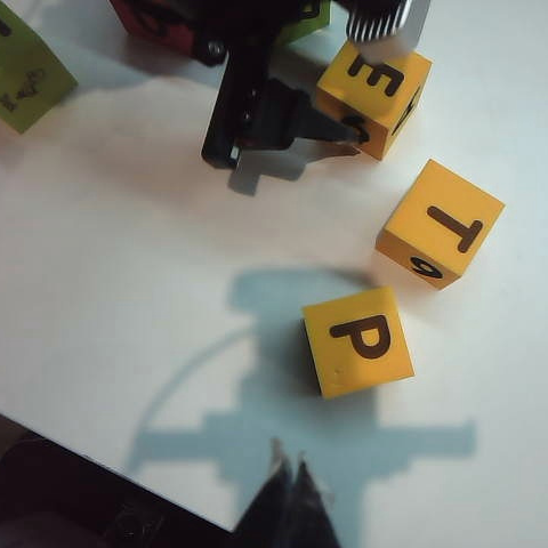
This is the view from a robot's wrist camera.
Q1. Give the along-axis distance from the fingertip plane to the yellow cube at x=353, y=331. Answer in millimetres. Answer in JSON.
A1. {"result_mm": 157}

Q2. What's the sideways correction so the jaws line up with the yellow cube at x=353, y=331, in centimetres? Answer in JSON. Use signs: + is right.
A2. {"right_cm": 1.2}

